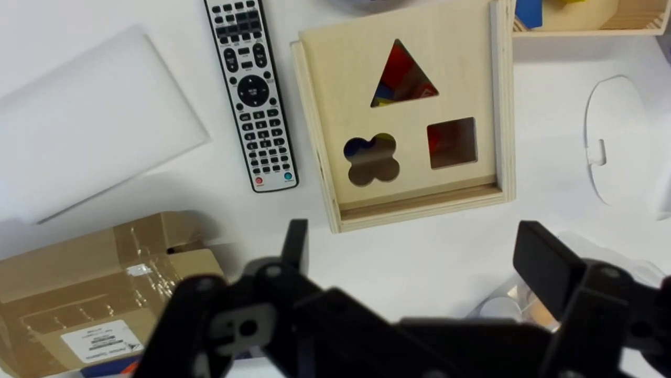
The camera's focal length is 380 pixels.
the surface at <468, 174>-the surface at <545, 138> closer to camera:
The surface at <468, 174>.
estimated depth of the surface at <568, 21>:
370 millimetres.
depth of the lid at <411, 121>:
273 millimetres.
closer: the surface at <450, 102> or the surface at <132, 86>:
The surface at <450, 102>.
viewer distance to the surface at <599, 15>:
369 millimetres.
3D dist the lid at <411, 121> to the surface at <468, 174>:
61 millimetres.
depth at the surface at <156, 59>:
376 millimetres.
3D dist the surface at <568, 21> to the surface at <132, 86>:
431 millimetres.
